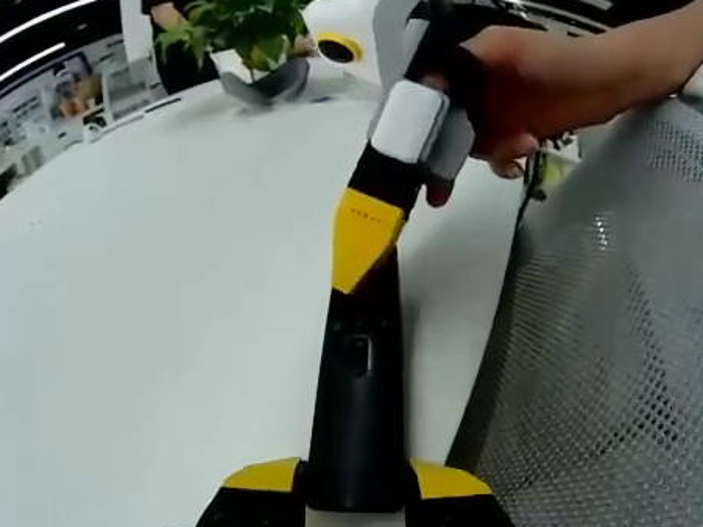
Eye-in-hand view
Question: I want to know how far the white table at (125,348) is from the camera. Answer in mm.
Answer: Looking through the camera, the white table at (125,348) is about 162 mm away.

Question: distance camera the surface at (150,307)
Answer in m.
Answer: The surface at (150,307) lies at roughly 0.186 m from the camera.

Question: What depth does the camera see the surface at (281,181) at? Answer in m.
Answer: The camera is separated from the surface at (281,181) by 0.306 m.

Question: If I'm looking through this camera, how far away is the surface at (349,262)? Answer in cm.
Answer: In this image, the depth of the surface at (349,262) is roughly 14.9 cm.

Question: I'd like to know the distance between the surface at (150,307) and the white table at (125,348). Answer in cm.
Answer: The surface at (150,307) and the white table at (125,348) are 3.3 cm apart.

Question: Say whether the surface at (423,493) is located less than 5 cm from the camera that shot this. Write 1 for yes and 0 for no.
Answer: 0

